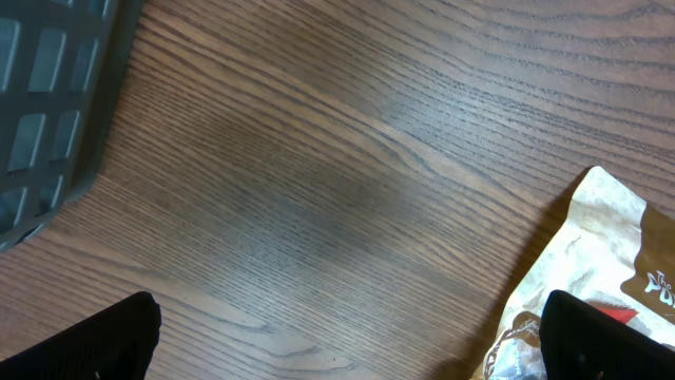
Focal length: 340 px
**Does the end effector need a leftward or rightward shift to align with the beige bag seen at column 605, row 243?**
Right

**Project the fingertip-to-beige bag seen at column 605, row 243 vector onto the approach axis: how long is it? Use metres.**
Approx. 0.088 meters

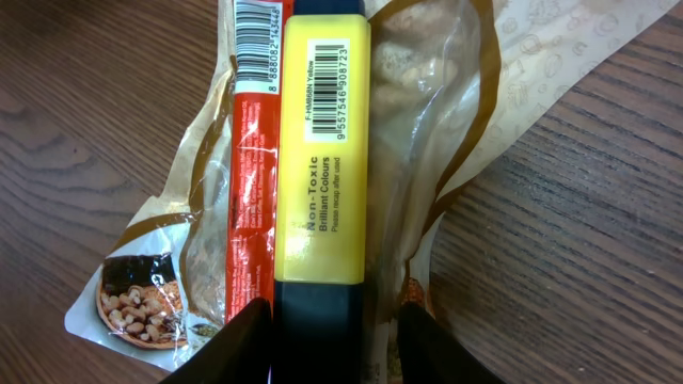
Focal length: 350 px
**Project the fingertip-to-yellow highlighter seen at column 323, row 139 vector onto the approach axis: how long is it? Use metres.**
Approx. 0.017 meters

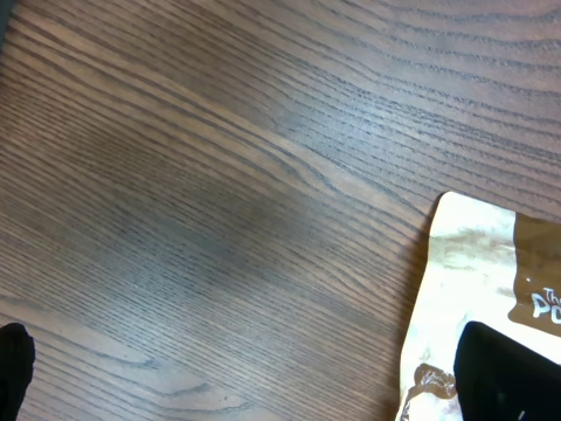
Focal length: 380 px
**Project the fingertip-to-beige snack pouch seen at column 511, row 275 vector onto the approach axis: how long is it? Use metres.**
Approx. 0.112 meters

